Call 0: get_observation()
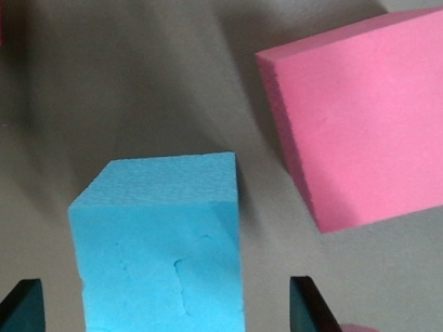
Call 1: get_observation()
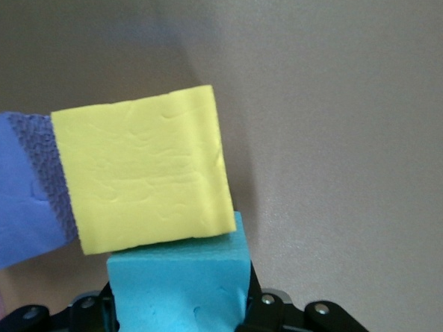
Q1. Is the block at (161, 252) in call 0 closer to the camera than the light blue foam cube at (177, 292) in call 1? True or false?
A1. false

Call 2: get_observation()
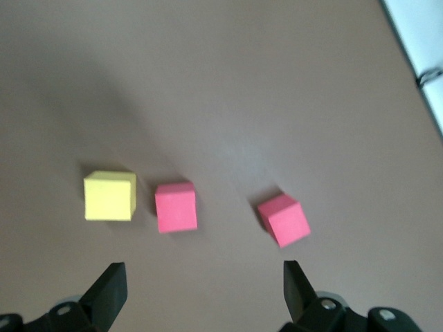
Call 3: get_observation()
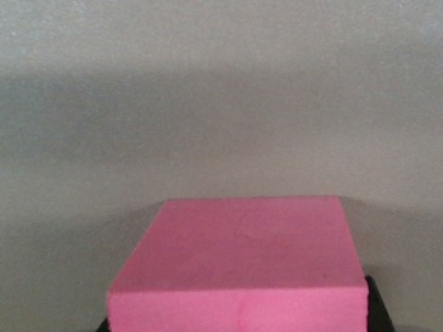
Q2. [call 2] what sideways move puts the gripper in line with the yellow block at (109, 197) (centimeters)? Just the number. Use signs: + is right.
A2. -15.0

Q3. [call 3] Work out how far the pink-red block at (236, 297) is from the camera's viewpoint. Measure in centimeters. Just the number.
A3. 10.8

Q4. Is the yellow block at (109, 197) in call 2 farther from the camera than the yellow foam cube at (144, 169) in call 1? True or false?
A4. true

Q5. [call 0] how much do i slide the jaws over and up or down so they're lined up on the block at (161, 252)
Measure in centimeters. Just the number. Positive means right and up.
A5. (-0.1, 2.2)

